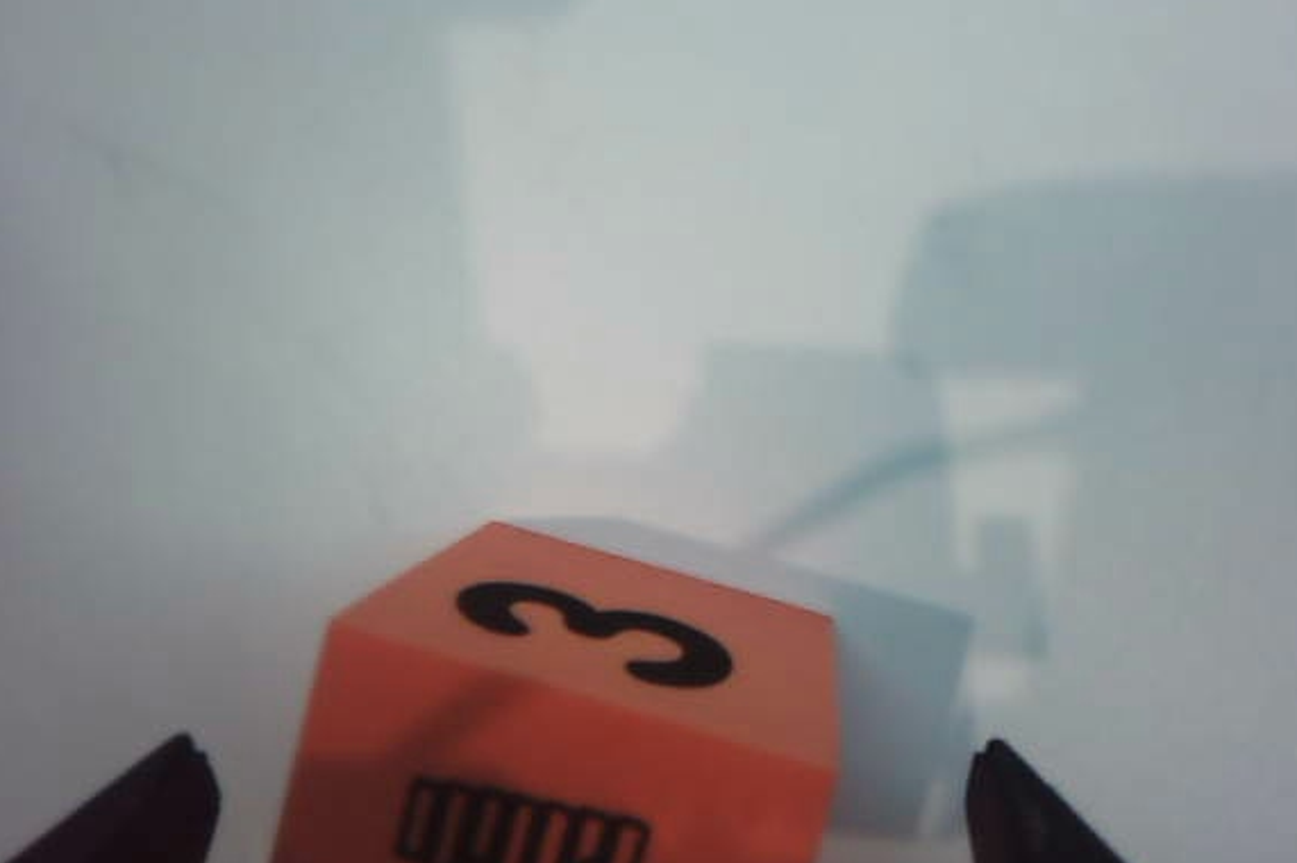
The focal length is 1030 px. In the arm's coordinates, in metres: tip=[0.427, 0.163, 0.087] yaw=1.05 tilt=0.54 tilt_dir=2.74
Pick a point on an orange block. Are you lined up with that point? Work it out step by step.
Orange block: pixel (566, 746)
Going straight down, the gripper lands at: (593, 778)
Gap right in the image ≈ -0.002 m
Gap up in the image ≈ 0.003 m
Image right, in the arm's axes = (cos(yaw), sin(yaw)) = (cos(1.05), sin(1.05)) = (0.498, 0.867)
Image up, in the arm's axes = (-sin(yaw), cos(yaw)) = (-0.867, 0.498)
Move = gap right × image right + gap up × image up = -0.002 × (0.498, 0.867) + 0.003 × (-0.867, 0.498) = (-0.004, 0.000) m
Target = tip + move = (0.427, 0.163) + (-0.004, 0.000) = (0.423, 0.163) m
Length of the move = √((-0.004)² + 0.000²) = 0.004 m
Lined up (within 0.02 m)? 0.004 < 0.02, so yes
